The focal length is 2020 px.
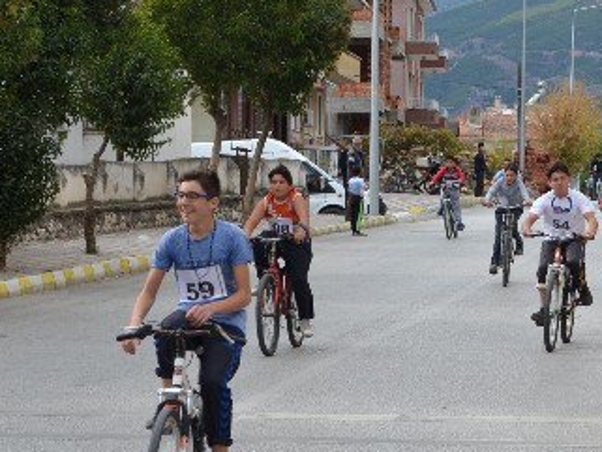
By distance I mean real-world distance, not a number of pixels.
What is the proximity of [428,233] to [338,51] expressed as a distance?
467cm

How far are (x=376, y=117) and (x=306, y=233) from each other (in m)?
34.5

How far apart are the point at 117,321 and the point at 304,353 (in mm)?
4016

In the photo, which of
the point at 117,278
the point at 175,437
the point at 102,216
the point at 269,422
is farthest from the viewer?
the point at 102,216

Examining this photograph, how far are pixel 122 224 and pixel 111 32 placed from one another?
8.39 meters

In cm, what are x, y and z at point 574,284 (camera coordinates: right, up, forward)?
(262, -56, 1928)

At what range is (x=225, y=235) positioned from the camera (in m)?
10.1

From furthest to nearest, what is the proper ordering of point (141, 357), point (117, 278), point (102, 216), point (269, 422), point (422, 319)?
1. point (102, 216)
2. point (117, 278)
3. point (422, 319)
4. point (141, 357)
5. point (269, 422)

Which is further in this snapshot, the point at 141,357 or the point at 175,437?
the point at 141,357

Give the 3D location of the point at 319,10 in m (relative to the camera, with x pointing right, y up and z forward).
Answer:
(0.41, 4.77, 44.64)

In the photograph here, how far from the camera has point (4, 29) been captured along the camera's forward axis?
25408 mm

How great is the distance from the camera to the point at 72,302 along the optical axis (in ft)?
81.0

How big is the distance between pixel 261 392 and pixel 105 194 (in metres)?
25.3

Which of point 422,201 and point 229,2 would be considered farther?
point 422,201

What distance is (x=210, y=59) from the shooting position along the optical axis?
143 feet

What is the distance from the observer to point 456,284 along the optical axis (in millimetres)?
27791

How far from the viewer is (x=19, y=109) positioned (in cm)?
2893

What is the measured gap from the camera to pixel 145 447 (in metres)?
12.2

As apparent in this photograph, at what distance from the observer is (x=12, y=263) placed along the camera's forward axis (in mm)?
30328

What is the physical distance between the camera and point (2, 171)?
2870cm

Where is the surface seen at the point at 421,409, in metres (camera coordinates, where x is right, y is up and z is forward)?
(0.83, -1.28, 14.04)

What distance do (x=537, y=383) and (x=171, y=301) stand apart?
32.2 ft
